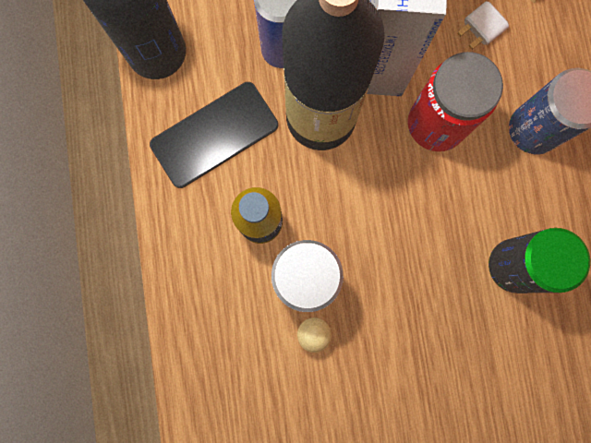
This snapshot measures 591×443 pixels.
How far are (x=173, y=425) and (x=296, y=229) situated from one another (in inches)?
10.72

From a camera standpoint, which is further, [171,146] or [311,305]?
[171,146]

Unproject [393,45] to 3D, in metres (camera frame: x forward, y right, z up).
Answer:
(0.593, 0.099, 0.177)

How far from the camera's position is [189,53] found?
2.442 feet

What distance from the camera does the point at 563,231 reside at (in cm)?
59.5

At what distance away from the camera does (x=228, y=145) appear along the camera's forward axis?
72.1cm

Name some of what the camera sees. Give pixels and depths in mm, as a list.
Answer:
- jar (455,101): 592 mm
- phone (213,135): 723 mm

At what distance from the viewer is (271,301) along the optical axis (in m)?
0.71

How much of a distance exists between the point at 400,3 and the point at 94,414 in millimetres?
1144

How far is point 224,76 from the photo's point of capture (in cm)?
74.1

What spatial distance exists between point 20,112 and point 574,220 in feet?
3.31

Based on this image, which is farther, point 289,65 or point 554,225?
point 554,225

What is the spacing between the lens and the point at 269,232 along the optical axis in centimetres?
63.2

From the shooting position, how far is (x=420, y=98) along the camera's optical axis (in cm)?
65.4

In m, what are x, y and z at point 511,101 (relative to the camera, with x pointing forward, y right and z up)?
(0.737, 0.270, 0.151)

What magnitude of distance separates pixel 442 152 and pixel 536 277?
20.8 centimetres

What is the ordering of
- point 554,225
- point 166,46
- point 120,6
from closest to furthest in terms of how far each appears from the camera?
point 120,6
point 166,46
point 554,225

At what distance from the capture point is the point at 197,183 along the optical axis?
72.4 centimetres
